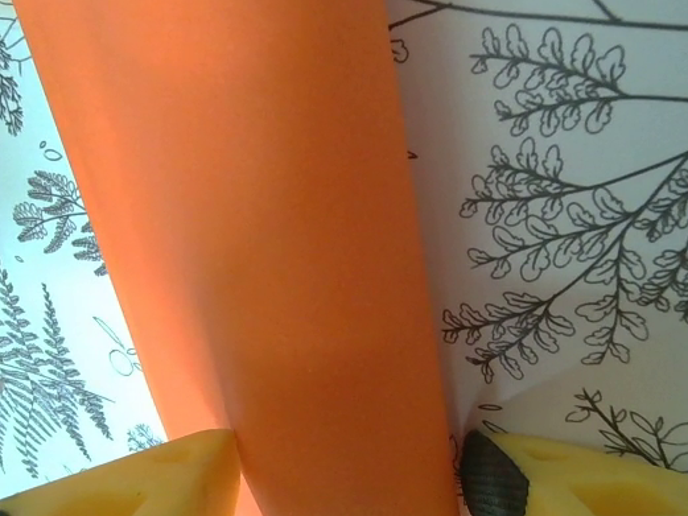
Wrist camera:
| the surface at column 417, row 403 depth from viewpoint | 0.08 m |
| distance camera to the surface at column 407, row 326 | 0.08 m |
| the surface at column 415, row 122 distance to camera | 0.07 m |
